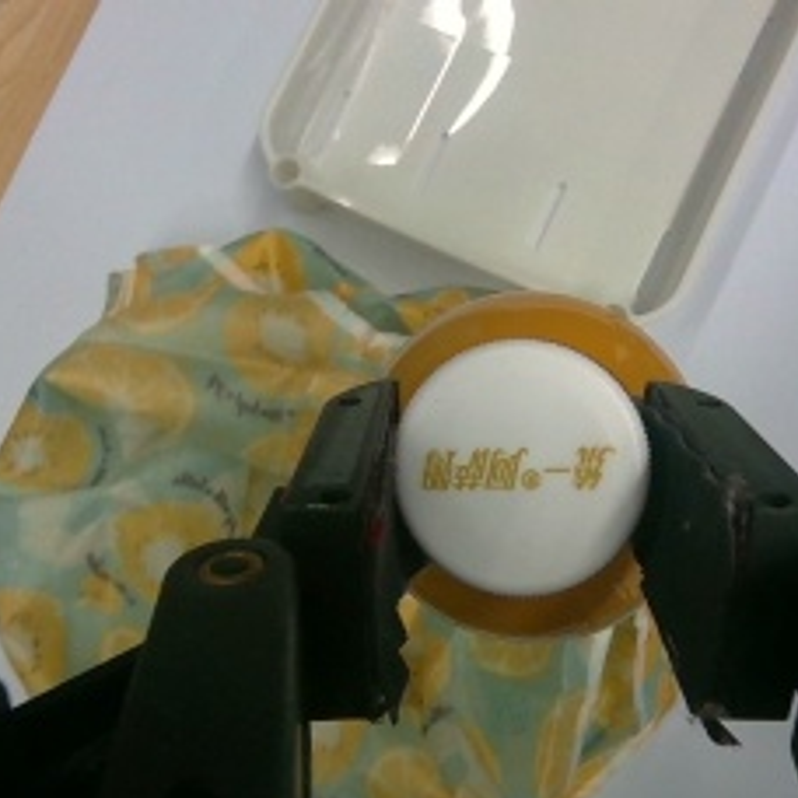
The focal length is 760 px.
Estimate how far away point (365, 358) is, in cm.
29.3
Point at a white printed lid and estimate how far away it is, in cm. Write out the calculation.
Position in the image: (519, 456)
Opposite edges: (521, 341), (521, 593)
Size in the image = 593 - 341 = 252 px
True size: about 3.2 cm
Depth = focal length * true size / size in the image = 760 * 3.2 / 252 = 9.7 cm
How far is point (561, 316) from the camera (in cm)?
11.3
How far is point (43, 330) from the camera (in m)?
0.392
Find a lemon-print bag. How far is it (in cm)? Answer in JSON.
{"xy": [148, 449], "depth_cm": 30.1}
